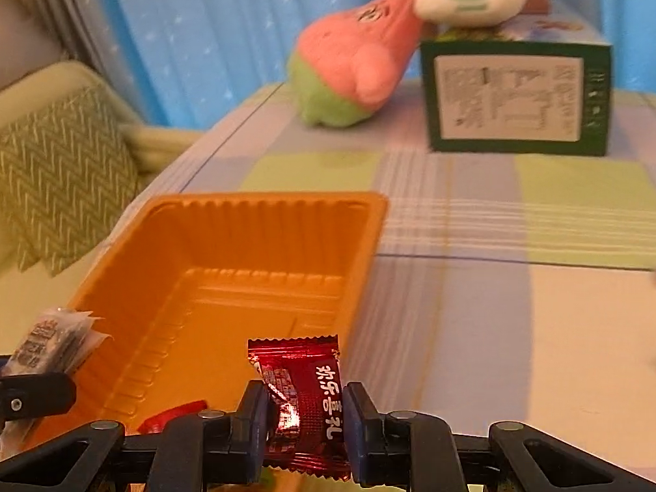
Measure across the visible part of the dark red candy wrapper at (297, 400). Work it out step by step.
Physical size ≈ 4.1 cm
Opposite edges: (292, 338), (303, 472)
Size in pixels = √((303 - 292)² + (472 - 338)²) = 134 px
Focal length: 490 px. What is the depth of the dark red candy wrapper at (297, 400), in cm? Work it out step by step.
Distance from the camera = focal length × physical size / size in pixels = 490 × 4.1 / 134 = 15.0 cm
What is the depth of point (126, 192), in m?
1.240
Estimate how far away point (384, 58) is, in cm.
52.2
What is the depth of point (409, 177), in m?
0.487
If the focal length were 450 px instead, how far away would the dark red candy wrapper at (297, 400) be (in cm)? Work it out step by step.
Distance from the camera = focal length × physical size / size in pixels = 450 × 4.1 / 134 = 13.8 cm
